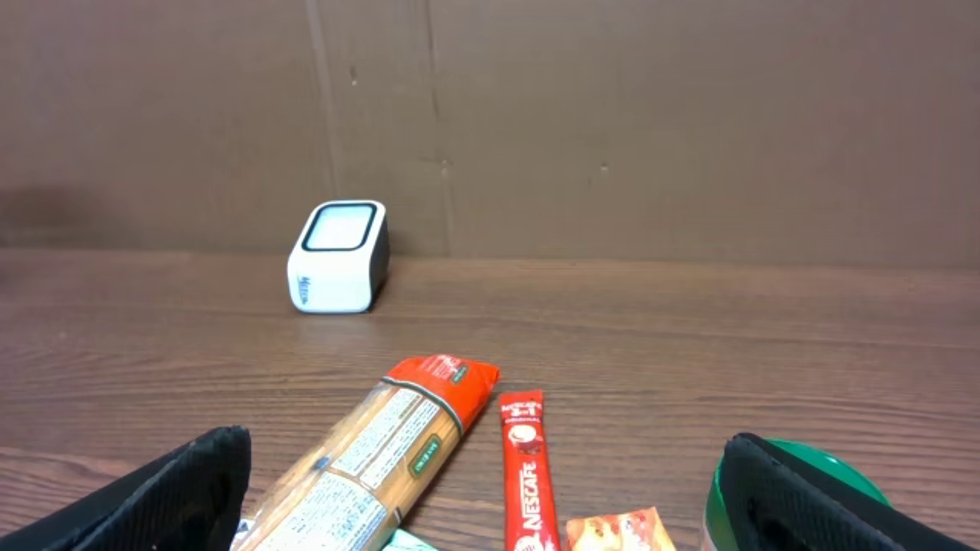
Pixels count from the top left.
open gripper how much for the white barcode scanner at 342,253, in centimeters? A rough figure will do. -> 10 centimeters
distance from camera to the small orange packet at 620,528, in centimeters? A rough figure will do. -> 25 centimeters
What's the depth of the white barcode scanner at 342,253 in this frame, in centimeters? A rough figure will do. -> 52 centimeters
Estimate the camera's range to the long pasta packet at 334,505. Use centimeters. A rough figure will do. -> 26 centimeters
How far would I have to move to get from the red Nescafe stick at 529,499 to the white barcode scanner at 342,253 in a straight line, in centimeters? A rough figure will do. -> 32 centimeters
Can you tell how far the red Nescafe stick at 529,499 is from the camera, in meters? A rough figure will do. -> 0.29 meters
